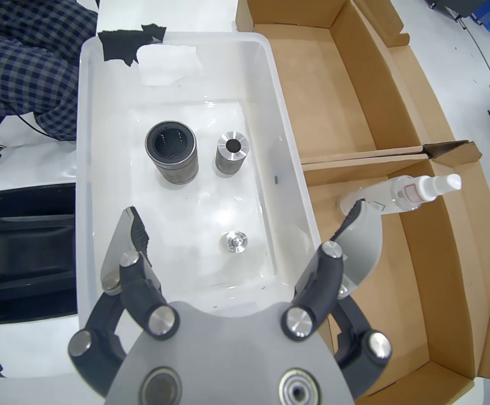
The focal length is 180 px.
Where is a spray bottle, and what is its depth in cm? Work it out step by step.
Position in the image: (401, 191)
Opposite edges: (396, 176), (403, 212)
Size in pixels = sqrt((403 - 396)^2 + (212 - 176)^2) = 37 px
Real size: about 4.0 cm
Depth = focal length * real size / size in pixels = 180 * 4.0 / 37 = 19.5 cm
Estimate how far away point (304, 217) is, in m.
0.166
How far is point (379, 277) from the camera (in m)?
0.262
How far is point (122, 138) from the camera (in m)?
0.249
